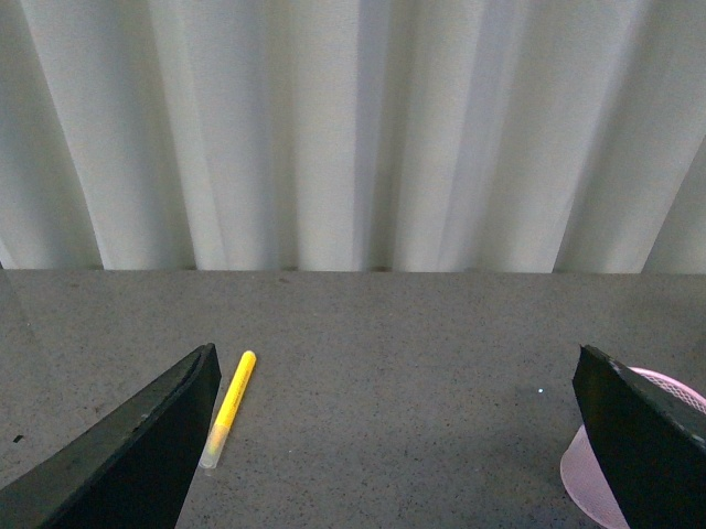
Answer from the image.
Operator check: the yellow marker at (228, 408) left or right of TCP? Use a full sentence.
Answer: In this image, the yellow marker at (228, 408) sits on the gripper's left.
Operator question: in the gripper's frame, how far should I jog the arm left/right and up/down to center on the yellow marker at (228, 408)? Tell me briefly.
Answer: Shift 0.124 meters to the left and 0.246 meters down.
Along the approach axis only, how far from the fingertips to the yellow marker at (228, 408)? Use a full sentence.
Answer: The fingertips would draw even with the yellow marker at (228, 408) after a forward move of 0.213 meters.
